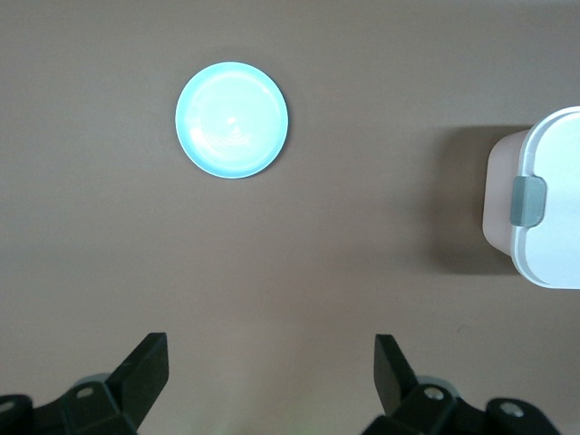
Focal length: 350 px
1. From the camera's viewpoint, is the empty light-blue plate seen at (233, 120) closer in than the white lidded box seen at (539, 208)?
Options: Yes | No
No
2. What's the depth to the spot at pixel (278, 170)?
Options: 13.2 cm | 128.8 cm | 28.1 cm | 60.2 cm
60.2 cm
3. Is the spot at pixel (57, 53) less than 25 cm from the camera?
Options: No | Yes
No
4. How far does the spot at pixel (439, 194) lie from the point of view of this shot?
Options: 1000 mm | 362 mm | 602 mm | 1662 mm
602 mm
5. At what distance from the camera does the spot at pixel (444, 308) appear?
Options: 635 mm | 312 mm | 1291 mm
635 mm
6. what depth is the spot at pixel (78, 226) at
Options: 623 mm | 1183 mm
623 mm
